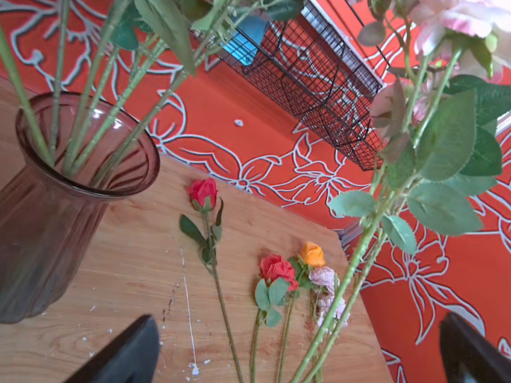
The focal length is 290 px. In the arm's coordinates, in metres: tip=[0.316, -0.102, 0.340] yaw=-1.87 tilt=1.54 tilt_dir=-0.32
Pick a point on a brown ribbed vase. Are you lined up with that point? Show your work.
Brown ribbed vase: at (44, 201)
Where the gripper would land, going straight down: below the image
Offset right in the image ≈ -0.109 m
Offset up in the image ≈ 0.120 m
Image right, in the arm's axes = (cos(yaw), sin(yaw)) = (cos(-1.87), sin(-1.87)) = (-0.295, -0.956)
Image up, in the arm's axes = (-sin(yaw), cos(yaw)) = (0.956, -0.295)
Move = offset right × image right + offset up × image up = -0.109 × (-0.295, -0.956) + 0.120 × (0.956, -0.295) = (0.147, 0.069) m
New position = tip + move = (0.316, -0.102) + (0.147, 0.069) = (0.463, -0.033) m
Distance to move = √(0.147² + 0.069²) = 0.162 m
Lined up (within 0.02 m)? 0.162 ≥ 0.02, so no
